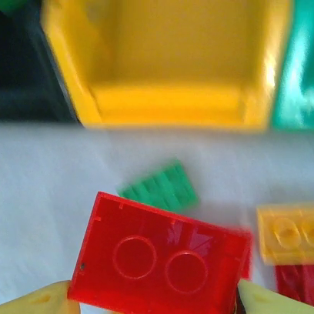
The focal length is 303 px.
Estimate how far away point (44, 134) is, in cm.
24.8
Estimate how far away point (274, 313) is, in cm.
7.0
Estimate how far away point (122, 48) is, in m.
0.23
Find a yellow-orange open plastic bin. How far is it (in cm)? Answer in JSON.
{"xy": [169, 104], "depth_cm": 18.3}
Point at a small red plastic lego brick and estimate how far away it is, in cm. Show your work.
Pixel: (161, 265)
Edge pixels: (82, 244), (236, 286)
Apparent size = √((236 - 82)² + (286 - 244)²) = 160 px
Physical size ≈ 4.6 cm
Distance from the camera = focal length · physical size / apparent size = 303 · 4.6 / 160 = 8.7 cm
